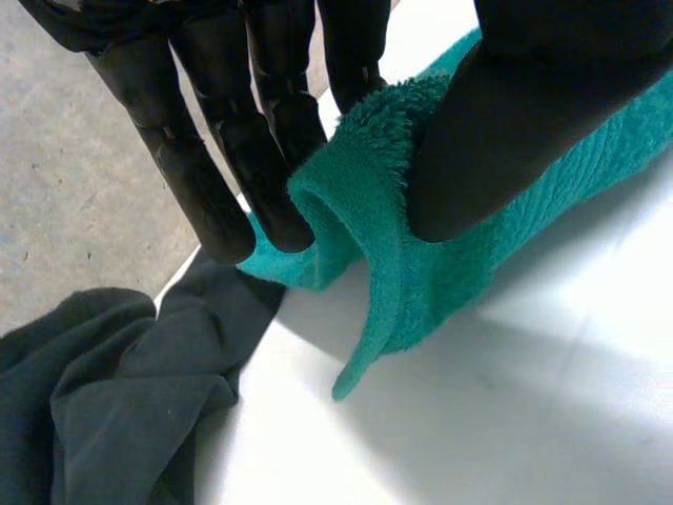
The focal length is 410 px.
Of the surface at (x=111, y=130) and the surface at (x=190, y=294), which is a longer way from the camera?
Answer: the surface at (x=111, y=130)
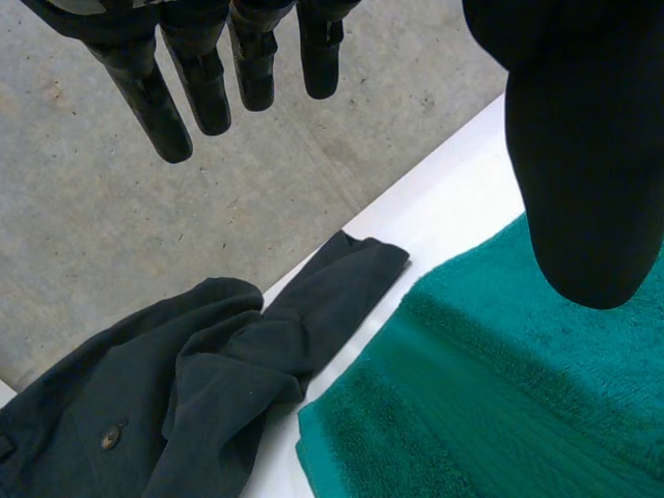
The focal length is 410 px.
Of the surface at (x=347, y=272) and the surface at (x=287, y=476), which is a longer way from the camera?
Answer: the surface at (x=347, y=272)
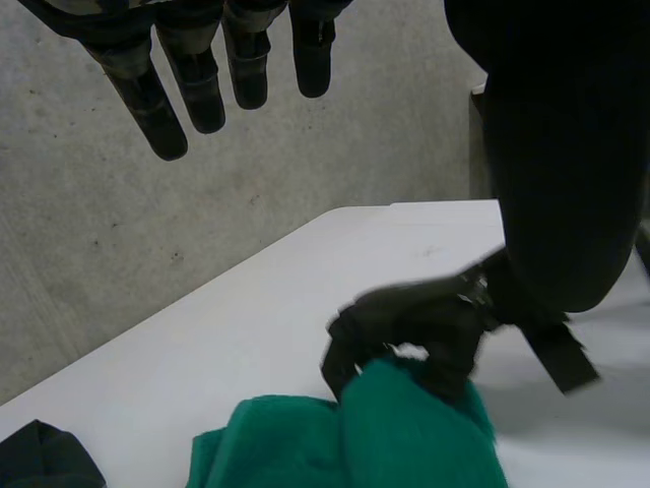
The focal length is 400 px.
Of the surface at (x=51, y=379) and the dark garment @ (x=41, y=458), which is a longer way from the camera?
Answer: the surface at (x=51, y=379)
